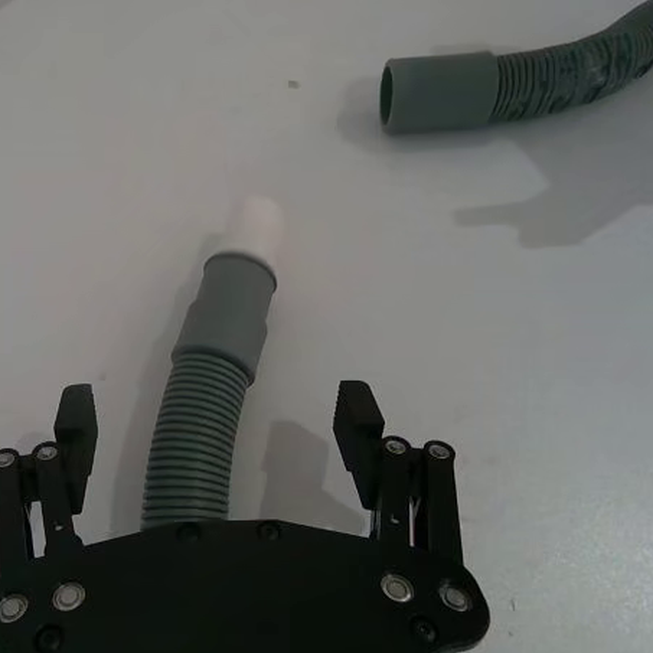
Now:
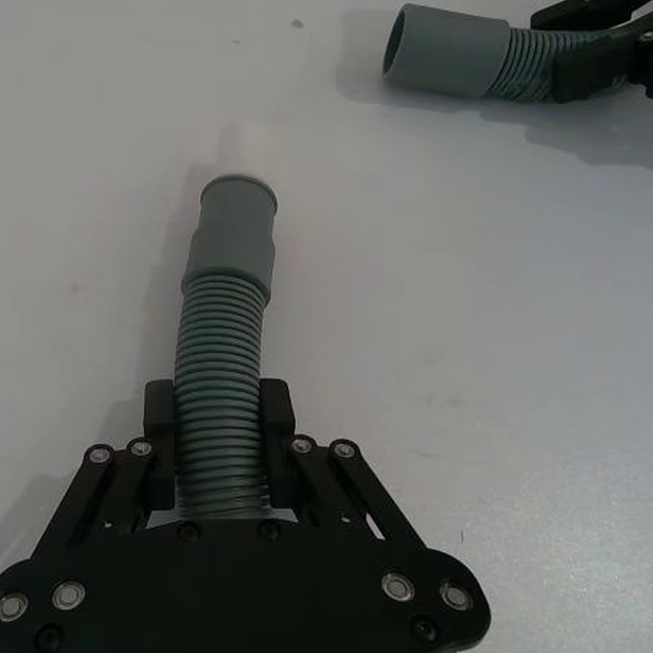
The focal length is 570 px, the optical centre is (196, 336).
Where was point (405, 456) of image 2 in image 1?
hidden
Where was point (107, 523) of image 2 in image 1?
on the gripper
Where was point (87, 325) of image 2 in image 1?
[117, 413]
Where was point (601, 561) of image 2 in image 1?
out of view
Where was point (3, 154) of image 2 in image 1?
[22, 249]
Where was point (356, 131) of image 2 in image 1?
[362, 187]
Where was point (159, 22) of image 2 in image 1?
[158, 99]
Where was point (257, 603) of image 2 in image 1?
on the gripper
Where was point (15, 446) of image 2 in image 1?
hidden
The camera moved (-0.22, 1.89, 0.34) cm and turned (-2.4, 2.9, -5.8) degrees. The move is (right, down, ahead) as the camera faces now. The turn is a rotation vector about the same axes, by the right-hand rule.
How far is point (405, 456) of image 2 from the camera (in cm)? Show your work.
In image 1: hidden, so can't triangulate
Depth by eye: about 16.6 cm
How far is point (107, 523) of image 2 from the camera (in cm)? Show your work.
In image 1: it moves with the camera, so can't triangulate
Depth by eye: about 11.9 cm
